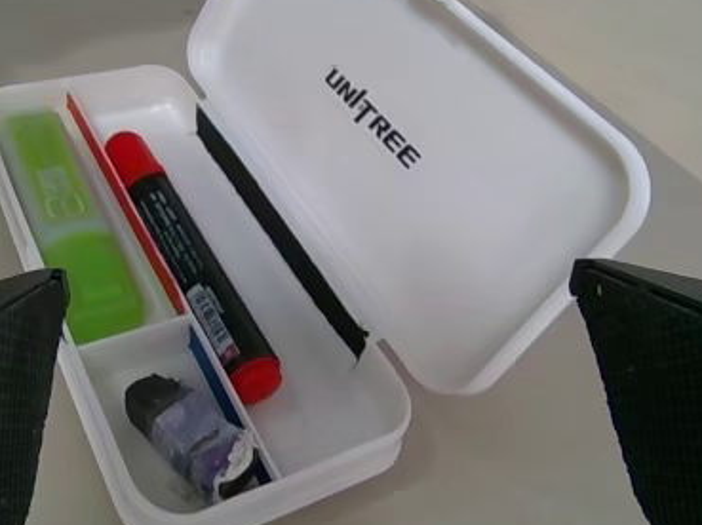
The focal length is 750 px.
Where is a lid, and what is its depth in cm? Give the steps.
Pixel: (438, 172)
Edges: (299, 237), (484, 22)
Size in the image = √((484 − 299)² + (237 − 22)²) = 284 px
True size ≈ 9.1 cm
Depth = focal length × true size ÷ size in the image = 750 × 9.1 ÷ 284 = 24.0 cm
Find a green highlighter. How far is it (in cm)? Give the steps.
Pixel: (75, 238)
Edges: (34, 235), (100, 210)
Size in the image = √((100 − 34)² + (235 − 210)²) = 71 px
True size ≈ 2.3 cm
Depth = focal length × true size ÷ size in the image = 750 × 2.3 ÷ 71 = 24.3 cm
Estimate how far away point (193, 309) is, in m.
0.23
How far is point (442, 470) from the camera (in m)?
0.22
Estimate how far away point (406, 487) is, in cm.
21.2
